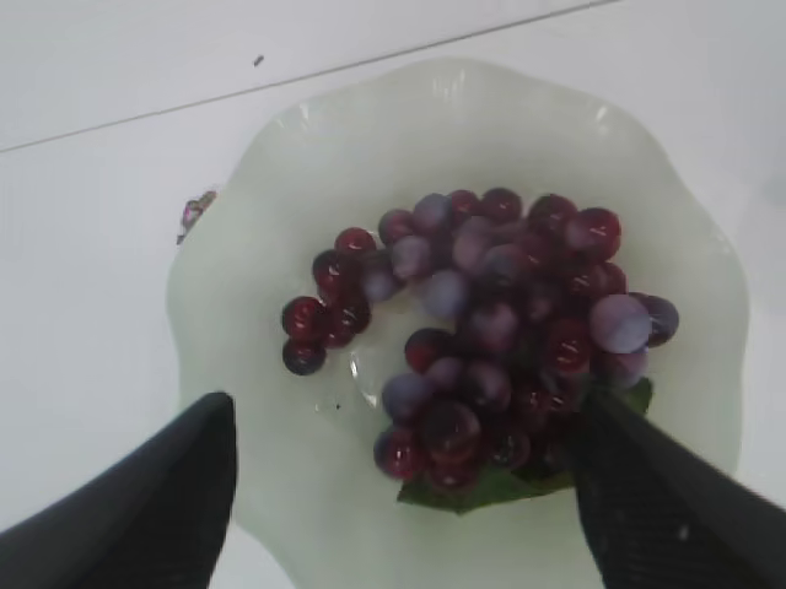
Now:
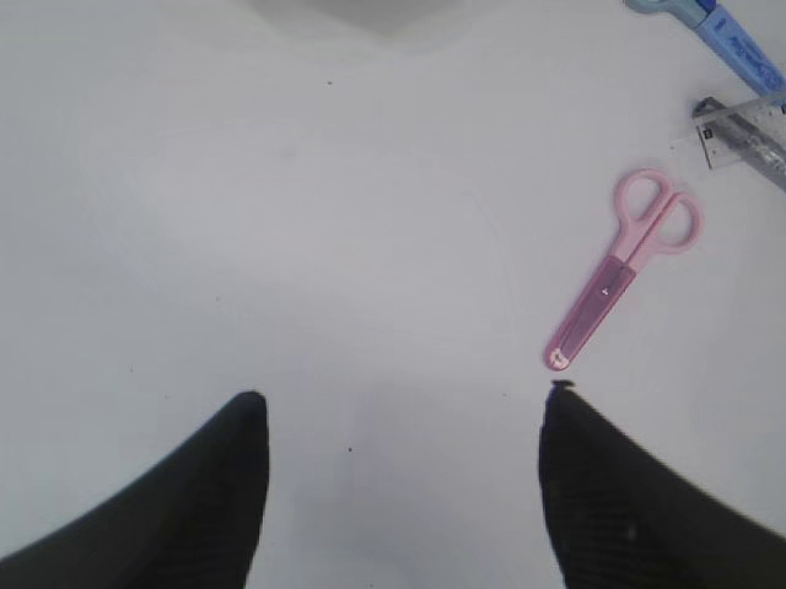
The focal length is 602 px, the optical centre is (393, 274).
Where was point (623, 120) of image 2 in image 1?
out of view
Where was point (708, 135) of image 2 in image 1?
out of view
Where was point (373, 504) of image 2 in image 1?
out of view
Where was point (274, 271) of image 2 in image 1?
out of view
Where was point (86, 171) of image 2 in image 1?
out of view
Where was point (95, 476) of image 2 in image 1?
out of view
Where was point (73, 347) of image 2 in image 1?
out of view
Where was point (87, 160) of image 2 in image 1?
out of view
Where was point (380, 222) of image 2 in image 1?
out of view
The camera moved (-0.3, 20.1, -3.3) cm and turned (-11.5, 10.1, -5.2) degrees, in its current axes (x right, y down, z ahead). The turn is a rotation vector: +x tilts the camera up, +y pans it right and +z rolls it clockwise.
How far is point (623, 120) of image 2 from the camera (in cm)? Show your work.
Same point in image 1: out of view, so can't triangulate
Depth ≈ 33.1 cm
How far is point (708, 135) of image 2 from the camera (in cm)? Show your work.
Same point in image 1: out of view, so can't triangulate
Depth ≈ 33.2 cm
